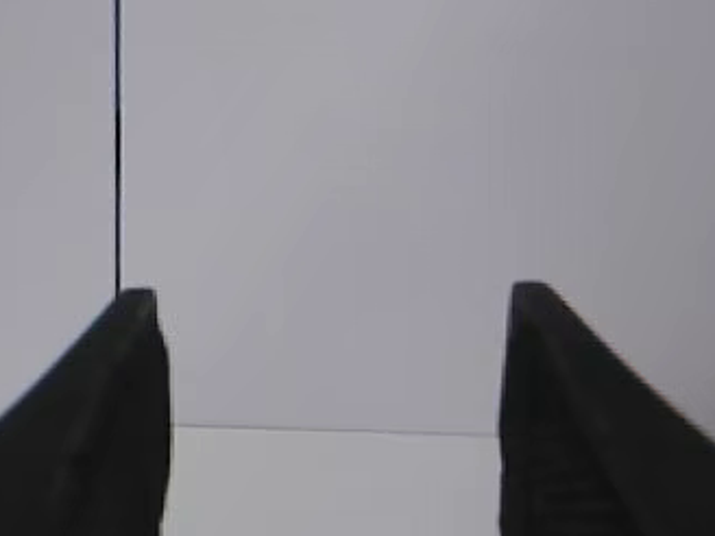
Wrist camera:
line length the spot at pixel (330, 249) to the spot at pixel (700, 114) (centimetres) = 23
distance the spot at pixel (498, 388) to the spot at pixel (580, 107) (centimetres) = 19
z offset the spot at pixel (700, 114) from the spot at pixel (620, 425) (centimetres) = 52
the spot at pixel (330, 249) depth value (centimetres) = 64
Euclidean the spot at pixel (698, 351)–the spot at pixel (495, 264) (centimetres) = 15
